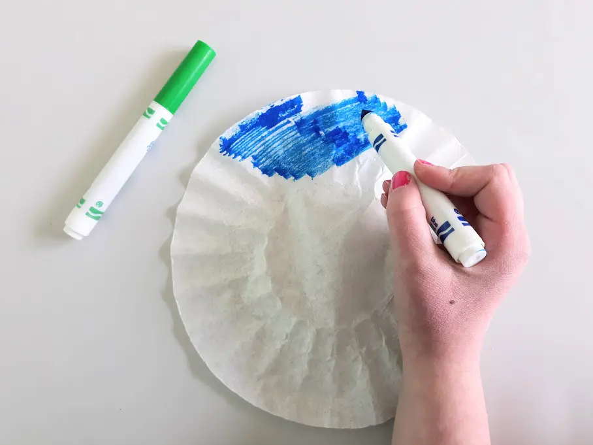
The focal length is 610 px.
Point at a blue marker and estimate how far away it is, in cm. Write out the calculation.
Location: (430, 196)
Opposite edges: (363, 110), (478, 261)
Apparent size = sqrt((478 - 363)^2 + (261 - 110)^2) = 190 px
Actual size: about 10.1 cm
Depth = focal length * actual size / apparent size = 610 * 10.1 / 190 = 32.4 cm
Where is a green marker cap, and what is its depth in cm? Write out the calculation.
Location: (185, 76)
Opposite edges: (164, 106), (208, 46)
Apparent size = sqrt((208 - 164)^2 + (106 - 46)^2) = 74 px
Actual size: about 4.7 cm
Depth = focal length * actual size / apparent size = 610 * 4.7 / 74 = 38.7 cm
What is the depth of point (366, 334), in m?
0.381
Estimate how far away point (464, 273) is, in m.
0.323
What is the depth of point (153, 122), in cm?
38.3
